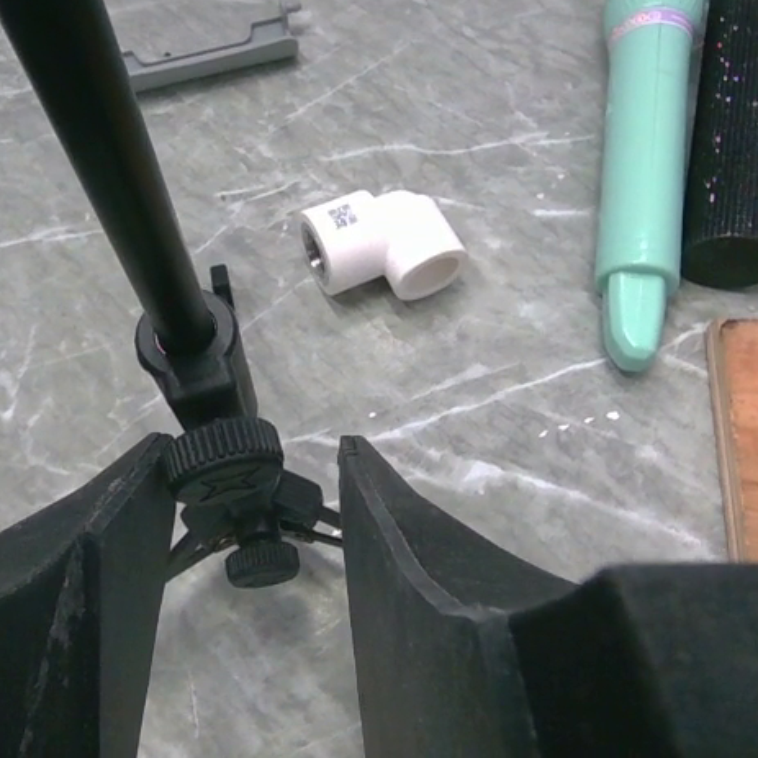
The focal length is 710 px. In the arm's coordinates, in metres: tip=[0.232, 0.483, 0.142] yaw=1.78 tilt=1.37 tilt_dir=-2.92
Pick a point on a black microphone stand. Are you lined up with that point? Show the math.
Black microphone stand: at (99, 136)
Where the gripper would land if lowered vertically: (254, 451)
Offset right in the picture ≈ -0.011 m
Offset up in the picture ≈ 0.012 m
Picture right, in the arm's axes = (cos(yaw), sin(yaw)) = (cos(1.78), sin(1.78)) = (-0.208, 0.978)
Picture up, in the arm's axes = (-sin(yaw), cos(yaw)) = (-0.978, -0.208)
Move = offset right · picture right + offset up · picture up = -0.011 · (-0.208, 0.978) + 0.012 · (-0.978, -0.208) = (-0.009, -0.013) m
Target = tip + move = (0.232, 0.483) + (-0.009, -0.013) = (0.223, 0.470) m
Distance to move = √((-0.009)² + (-0.013)²) = 0.016 m
Lined up (within 0.02 m)? 0.016 < 0.02, so yes
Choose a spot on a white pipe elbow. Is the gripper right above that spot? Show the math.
White pipe elbow: at (380, 243)
Where the gripper would land if lowered vertically: (254, 451)
Offset right in the picture ≈ 0.038 m
Offset up in the picture ≈ 0.125 m
Picture right, in the arm's axes = (cos(yaw), sin(yaw)) = (cos(1.78), sin(1.78)) = (-0.208, 0.978)
Picture up, in the arm's axes = (-sin(yaw), cos(yaw)) = (-0.978, -0.208)
Move = offset right · picture right + offset up · picture up = 0.038 · (-0.208, 0.978) + 0.125 · (-0.978, -0.208) = (-0.130, 0.011) m
Target = tip + move = (0.232, 0.483) + (-0.130, 0.011) = (0.102, 0.494) m
Distance to move = √((-0.130)² + 0.011²) = 0.130 m
Lined up (within 0.02 m)? 0.130 ≥ 0.02, so no
